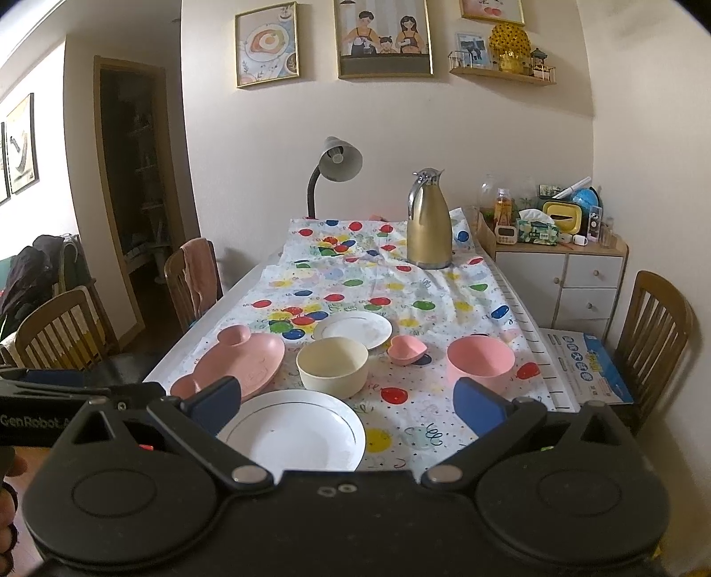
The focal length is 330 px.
> How much distance separates the camera from the grey desk lamp at pixel (340, 160)?
100.7 cm or so.
> Please report the distance between the lens and the pink bear-shaped divided plate at pixel (242, 362).
Maybe 60.0 cm.
> Of the point at (471, 193) and the pink bowl at pixel (480, 362), which lies nearer to the camera?
The pink bowl at pixel (480, 362) is the nearer one.
> Is distance camera to the cluttered white cabinet at pixel (565, 271) smaller than 40 cm?
no
> Out of the small pink heart dish at pixel (407, 349) and the gold thermos jug at pixel (429, 227), which is closer in?
The small pink heart dish sits closer.
> Does the large white plate at pixel (296, 433) lie beyond 90 cm of the camera?
no
